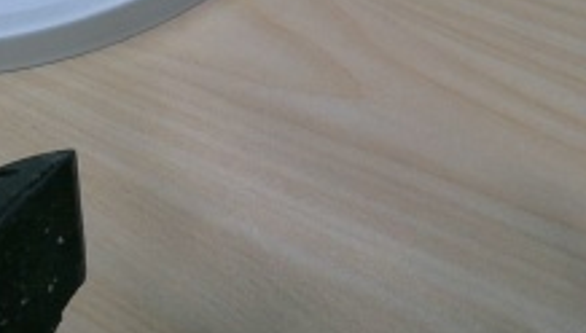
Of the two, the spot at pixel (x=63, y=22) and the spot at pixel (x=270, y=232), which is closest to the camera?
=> The spot at pixel (x=270, y=232).
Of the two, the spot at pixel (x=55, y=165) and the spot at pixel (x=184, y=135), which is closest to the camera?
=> The spot at pixel (x=55, y=165).
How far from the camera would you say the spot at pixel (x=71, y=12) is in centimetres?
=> About 15.9 centimeters.
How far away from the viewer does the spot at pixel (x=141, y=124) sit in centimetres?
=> About 15.2 centimeters.
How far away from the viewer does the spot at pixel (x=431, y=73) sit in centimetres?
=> About 15.7 centimeters.
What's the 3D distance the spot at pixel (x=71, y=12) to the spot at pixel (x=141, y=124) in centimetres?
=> About 3.9 centimeters.
